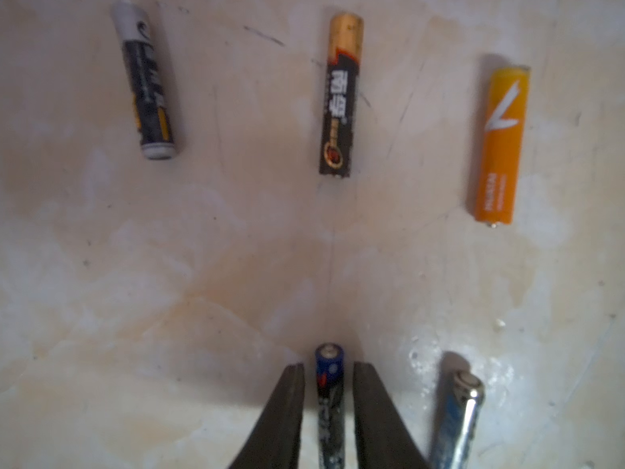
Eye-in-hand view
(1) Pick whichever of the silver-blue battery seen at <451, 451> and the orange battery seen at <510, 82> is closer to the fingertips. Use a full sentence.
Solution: The hand is nearer to either the silver-blue battery seen at <451, 451> or the orange battery seen at <510, 82>, and that one is the silver-blue battery.
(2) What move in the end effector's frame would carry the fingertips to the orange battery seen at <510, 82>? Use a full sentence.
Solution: The hand-frame displacement from the fingertips to the orange battery seen at <510, 82> is 53mm to the right, 88mm up and 24mm forward.
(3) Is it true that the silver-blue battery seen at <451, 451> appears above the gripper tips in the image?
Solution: No.
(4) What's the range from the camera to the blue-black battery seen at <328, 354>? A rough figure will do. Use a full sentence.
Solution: The depth of the blue-black battery seen at <328, 354> is 94mm.
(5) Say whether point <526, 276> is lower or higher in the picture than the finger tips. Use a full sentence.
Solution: In the picture, point <526, 276> appears higher than the finger tips.
